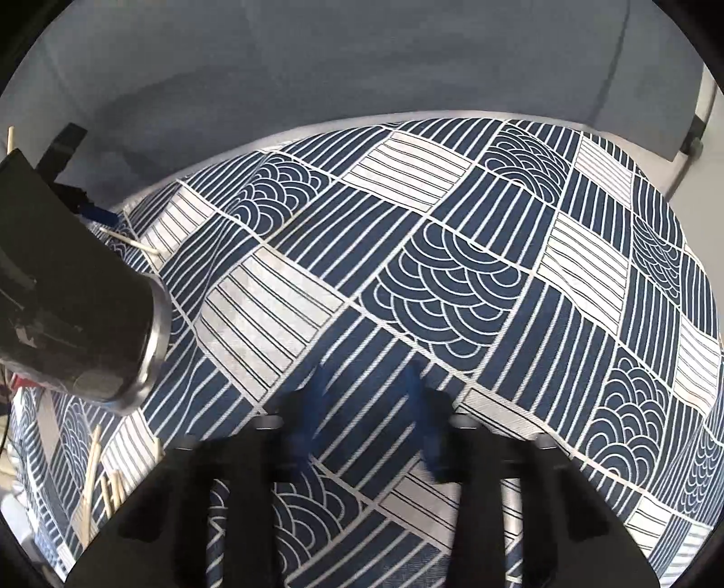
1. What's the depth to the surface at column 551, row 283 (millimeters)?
136 millimeters, roughly.
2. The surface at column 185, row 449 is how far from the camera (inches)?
About 2.5 inches from the camera.
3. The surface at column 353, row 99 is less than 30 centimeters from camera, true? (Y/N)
Y.
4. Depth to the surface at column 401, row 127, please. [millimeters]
Depth: 210 millimeters.
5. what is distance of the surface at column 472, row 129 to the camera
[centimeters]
That's 19.9 centimeters.
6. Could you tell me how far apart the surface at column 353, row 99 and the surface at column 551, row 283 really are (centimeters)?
~21.7 centimeters
